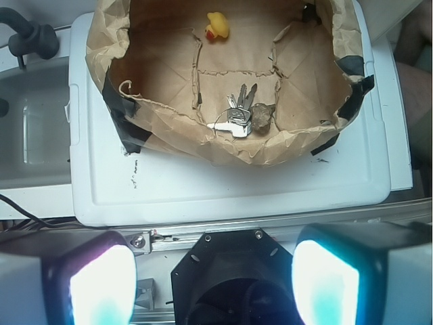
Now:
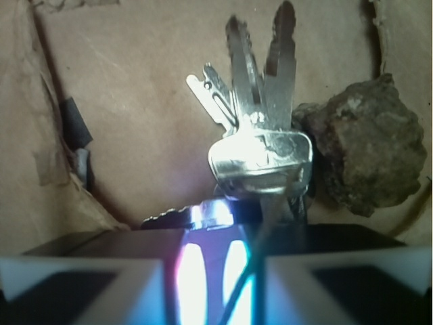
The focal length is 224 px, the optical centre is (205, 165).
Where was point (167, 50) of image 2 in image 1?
[224, 88]
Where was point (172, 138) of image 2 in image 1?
[220, 107]
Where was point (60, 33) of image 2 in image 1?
[201, 78]
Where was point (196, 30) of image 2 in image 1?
[231, 85]
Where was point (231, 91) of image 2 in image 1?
[236, 100]
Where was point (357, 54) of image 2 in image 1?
[271, 99]
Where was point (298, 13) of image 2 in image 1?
[257, 86]
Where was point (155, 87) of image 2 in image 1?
[219, 95]
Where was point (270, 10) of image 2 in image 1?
[250, 84]
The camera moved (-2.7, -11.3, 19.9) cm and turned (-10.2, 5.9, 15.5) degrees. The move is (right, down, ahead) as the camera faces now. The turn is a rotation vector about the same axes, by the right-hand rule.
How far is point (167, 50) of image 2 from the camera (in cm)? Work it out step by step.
Same point in image 1: (224, 88)
Lens distortion: small
Without the rotation = (224, 88) rotated by (10.2, -5.9, -15.5) degrees = (173, 41)
Parallax in y = 41 - 50 = -9 px, too small to triangulate
Depth ≈ 6.5 cm
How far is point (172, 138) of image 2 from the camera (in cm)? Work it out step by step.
Same point in image 1: (220, 107)
Lens distortion: small
Without the rotation = (220, 107) rotated by (10.2, -5.9, -15.5) degrees = (175, 63)
Parallax in y = 63 - 138 = -75 px
Pixels from centre = 63 - 165 = -102 px
Depth = (focal length · move down - pixels from centre · move ahead) / parallax = (224 · (-11.3) - (-102) · 19.9) / (-75) = (-2531.2 - (-2029.8)) / (-75) = -501.4 / (-75) = 6.7 cm
